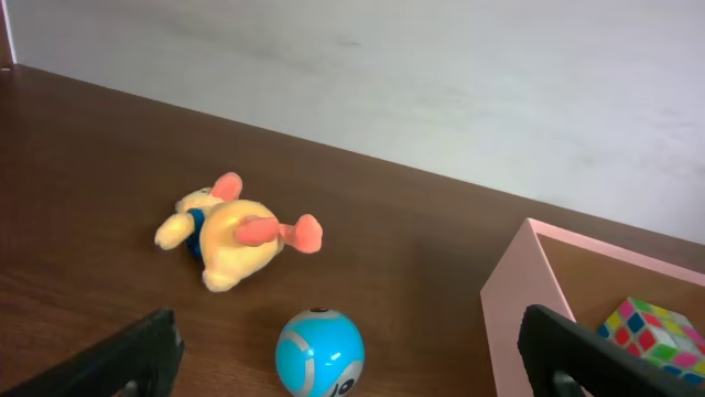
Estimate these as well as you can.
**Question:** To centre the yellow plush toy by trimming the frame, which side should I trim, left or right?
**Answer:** right

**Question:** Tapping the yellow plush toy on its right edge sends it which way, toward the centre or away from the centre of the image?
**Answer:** away from the centre

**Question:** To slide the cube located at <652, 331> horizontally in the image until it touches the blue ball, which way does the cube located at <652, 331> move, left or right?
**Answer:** left

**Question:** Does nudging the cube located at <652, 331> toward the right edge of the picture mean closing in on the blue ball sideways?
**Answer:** no

